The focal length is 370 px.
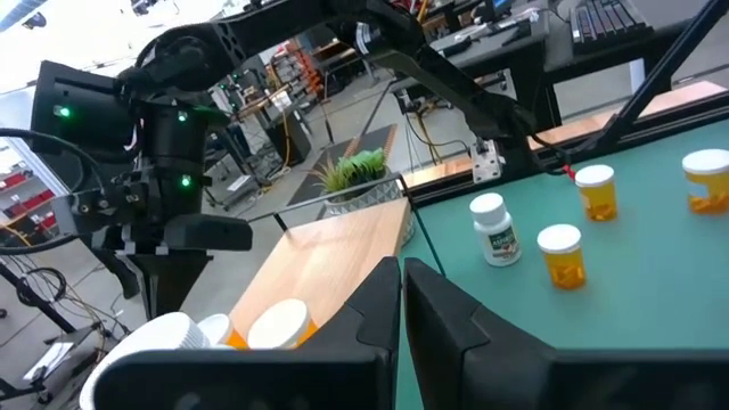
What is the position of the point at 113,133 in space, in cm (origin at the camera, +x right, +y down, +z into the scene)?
(-22.0, -6.5, 31.5)

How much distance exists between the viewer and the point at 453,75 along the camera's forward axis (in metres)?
0.536

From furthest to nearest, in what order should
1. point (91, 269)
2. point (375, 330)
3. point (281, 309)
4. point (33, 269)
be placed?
point (91, 269) > point (33, 269) > point (281, 309) > point (375, 330)

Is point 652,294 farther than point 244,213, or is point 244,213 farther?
point 244,213

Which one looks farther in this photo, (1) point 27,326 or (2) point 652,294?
(1) point 27,326

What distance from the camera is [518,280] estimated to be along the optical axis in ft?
1.562

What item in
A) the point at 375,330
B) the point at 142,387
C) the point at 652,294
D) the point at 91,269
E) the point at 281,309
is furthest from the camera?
the point at 91,269

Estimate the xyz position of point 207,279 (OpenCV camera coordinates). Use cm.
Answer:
(-129.4, 57.5, 297.4)

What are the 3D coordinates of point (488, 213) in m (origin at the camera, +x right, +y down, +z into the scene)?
(0.155, 0.006, 0.476)

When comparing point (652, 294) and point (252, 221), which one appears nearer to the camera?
point (652, 294)

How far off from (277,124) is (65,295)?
2.569 m

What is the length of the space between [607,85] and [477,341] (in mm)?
3222

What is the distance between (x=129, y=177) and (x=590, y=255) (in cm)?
51.3

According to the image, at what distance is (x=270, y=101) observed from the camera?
426.1 centimetres

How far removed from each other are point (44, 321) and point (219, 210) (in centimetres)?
181.8

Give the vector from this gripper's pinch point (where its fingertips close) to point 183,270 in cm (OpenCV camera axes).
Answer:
(-17.8, 3.8, 22.6)

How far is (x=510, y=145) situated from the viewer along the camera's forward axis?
64.6 centimetres

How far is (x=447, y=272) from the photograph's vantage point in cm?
54.6

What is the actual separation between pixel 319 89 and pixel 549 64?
13.199 ft

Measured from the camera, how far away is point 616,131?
1.952ft

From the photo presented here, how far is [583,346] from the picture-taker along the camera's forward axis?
369mm

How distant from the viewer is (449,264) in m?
0.557

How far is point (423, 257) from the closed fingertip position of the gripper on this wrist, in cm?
49.9

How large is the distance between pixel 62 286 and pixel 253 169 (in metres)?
2.160

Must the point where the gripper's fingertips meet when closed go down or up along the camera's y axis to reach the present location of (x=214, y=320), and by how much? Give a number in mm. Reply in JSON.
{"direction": "down", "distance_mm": 70}

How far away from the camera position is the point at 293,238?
52.0cm

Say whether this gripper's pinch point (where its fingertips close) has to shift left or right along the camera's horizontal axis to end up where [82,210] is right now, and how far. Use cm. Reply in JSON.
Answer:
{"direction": "left", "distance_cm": 22.4}
